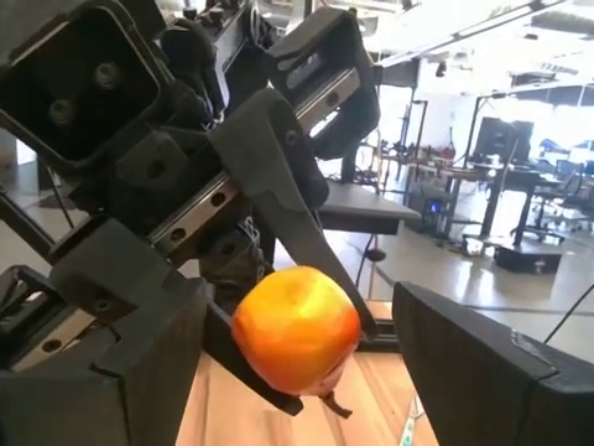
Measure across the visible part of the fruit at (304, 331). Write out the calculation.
Actual size ≈ 3.0 cm
Edges: (281, 391), (327, 276)
Size in pixels = √((327 - 281)² + (391 - 276)²) = 124 px
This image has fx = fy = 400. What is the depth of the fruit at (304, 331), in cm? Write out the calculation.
Distance from the camera = focal length × actual size / size in pixels = 400 × 3.0 / 124 = 9.7 cm
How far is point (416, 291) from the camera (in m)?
0.095
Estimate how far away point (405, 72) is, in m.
4.916
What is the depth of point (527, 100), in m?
4.618
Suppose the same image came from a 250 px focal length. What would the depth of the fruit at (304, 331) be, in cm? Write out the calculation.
Distance from the camera = focal length × actual size / size in pixels = 250 × 3.0 / 124 = 6.0 cm
